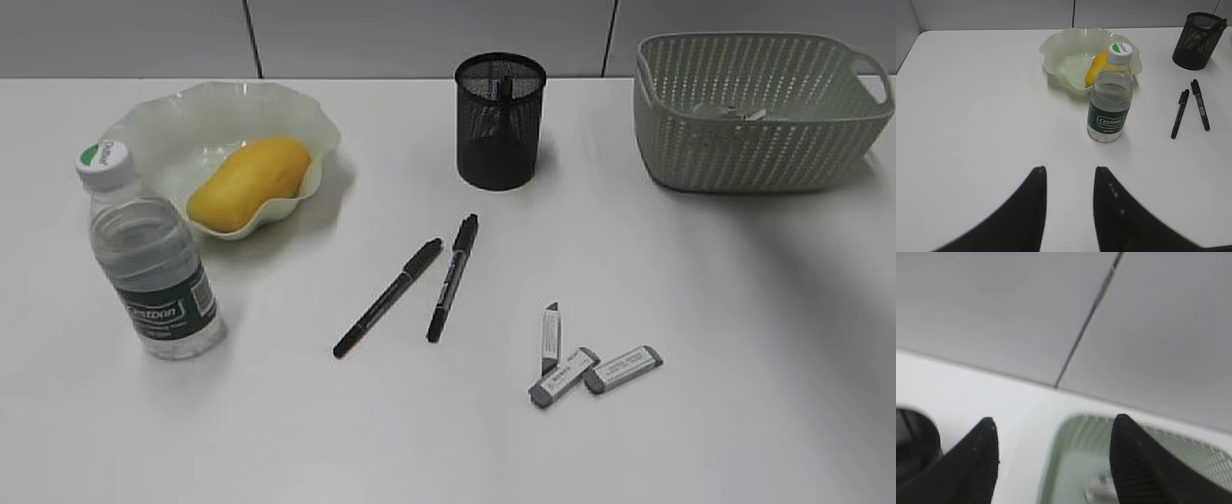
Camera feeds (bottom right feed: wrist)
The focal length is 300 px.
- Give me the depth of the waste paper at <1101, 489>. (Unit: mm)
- That's 339 mm.
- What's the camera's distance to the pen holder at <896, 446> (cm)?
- About 30.2 cm.
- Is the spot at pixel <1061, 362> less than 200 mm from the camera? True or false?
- false
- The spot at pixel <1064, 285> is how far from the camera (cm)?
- Looks like 28.5 cm.
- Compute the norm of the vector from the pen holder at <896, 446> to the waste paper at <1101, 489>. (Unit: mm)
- It comes to 219 mm.
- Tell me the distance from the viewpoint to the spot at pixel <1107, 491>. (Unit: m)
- Looks like 0.340 m.
